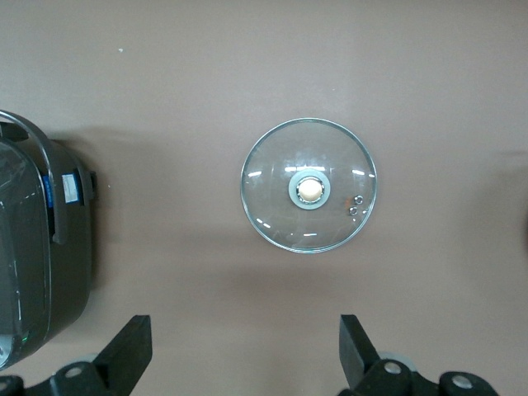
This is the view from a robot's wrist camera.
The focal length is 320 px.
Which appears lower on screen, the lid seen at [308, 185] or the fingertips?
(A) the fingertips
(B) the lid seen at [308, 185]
A
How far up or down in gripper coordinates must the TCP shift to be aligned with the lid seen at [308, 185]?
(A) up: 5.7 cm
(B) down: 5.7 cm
A
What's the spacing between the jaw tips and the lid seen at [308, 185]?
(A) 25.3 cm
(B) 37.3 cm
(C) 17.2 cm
B
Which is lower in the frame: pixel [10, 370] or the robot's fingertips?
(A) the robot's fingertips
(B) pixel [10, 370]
B
